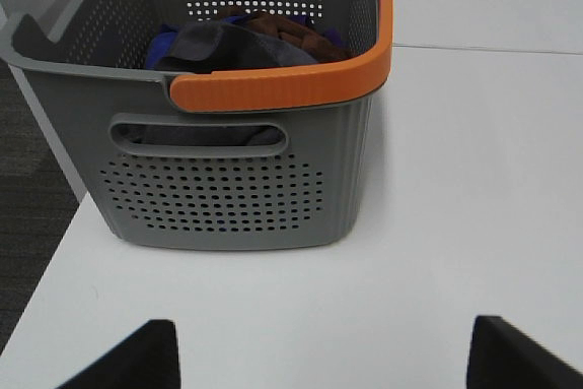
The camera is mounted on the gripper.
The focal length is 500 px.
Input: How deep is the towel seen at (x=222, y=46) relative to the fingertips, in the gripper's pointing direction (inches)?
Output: approx. 16.7 inches
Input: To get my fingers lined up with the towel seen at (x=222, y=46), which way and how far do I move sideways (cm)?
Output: left 9.2 centimetres
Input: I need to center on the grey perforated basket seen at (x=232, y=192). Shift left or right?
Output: left
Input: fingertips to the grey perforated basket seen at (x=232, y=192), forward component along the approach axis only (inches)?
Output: approx. 10.6 inches
